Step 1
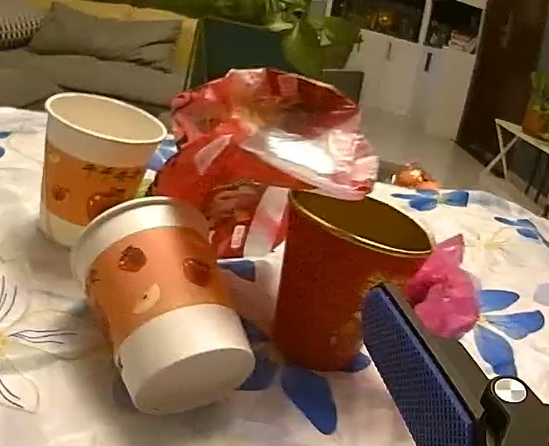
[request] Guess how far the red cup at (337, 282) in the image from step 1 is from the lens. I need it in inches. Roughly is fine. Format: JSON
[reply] {"result_in": 9}
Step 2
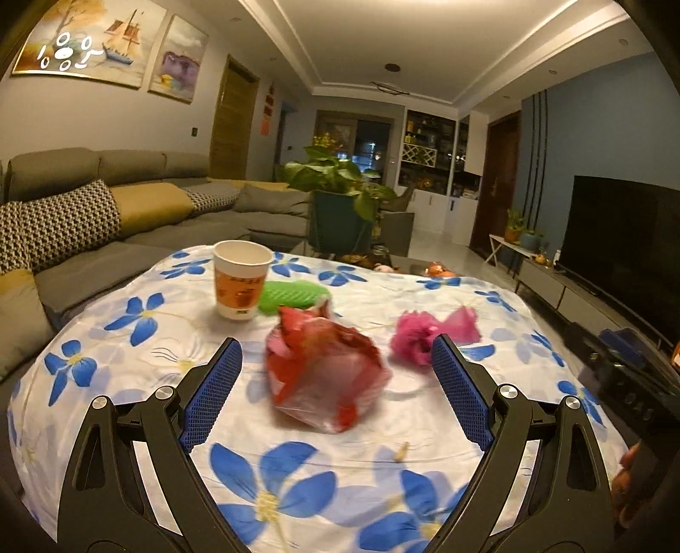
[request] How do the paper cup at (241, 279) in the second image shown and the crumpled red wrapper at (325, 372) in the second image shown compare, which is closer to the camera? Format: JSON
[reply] {"result": "crumpled red wrapper"}
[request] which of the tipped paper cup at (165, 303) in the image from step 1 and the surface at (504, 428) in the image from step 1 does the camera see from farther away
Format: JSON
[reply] {"result": "tipped paper cup at (165, 303) in the image from step 1"}
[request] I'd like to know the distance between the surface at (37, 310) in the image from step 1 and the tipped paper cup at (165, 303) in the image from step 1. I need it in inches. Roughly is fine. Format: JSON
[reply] {"result_in": 3}
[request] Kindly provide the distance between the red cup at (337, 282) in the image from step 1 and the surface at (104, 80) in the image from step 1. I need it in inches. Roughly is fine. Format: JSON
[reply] {"result_in": 60}
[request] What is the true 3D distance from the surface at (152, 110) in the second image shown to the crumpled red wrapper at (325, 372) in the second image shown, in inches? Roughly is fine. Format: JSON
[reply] {"result_in": 88}
